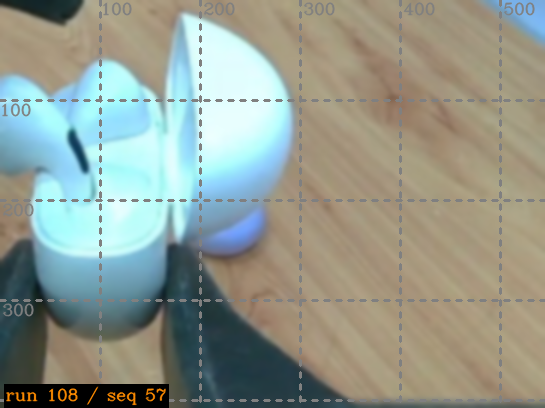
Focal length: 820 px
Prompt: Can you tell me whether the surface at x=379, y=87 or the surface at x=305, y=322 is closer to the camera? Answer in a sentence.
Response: Out of the surface at x=379, y=87 and the surface at x=305, y=322, closest to the camera is the surface at x=305, y=322.

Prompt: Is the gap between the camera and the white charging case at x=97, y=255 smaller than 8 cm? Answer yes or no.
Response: No

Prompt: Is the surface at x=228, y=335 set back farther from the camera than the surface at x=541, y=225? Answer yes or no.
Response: No

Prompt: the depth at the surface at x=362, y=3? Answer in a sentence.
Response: The range from the camera to the surface at x=362, y=3 is 64.3 cm.

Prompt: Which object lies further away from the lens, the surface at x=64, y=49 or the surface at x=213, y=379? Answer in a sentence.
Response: For the surface at x=64, y=49 versus the surface at x=213, y=379, the deeper object is the surface at x=64, y=49.

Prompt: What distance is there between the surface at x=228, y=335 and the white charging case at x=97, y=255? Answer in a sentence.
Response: As the crow flies, the surface at x=228, y=335 to the white charging case at x=97, y=255 is 2.4 cm.

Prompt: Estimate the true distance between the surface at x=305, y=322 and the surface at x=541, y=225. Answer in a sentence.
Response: From the surface at x=305, y=322 to the surface at x=541, y=225 it is 17.2 cm.

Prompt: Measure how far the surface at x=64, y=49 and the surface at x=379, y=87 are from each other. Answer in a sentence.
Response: The straight-line distance between the surface at x=64, y=49 and the surface at x=379, y=87 is 21.7 cm.

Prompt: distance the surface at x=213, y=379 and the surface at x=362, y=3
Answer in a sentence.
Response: The 3D distance between the surface at x=213, y=379 and the surface at x=362, y=3 comes to 58.8 cm.

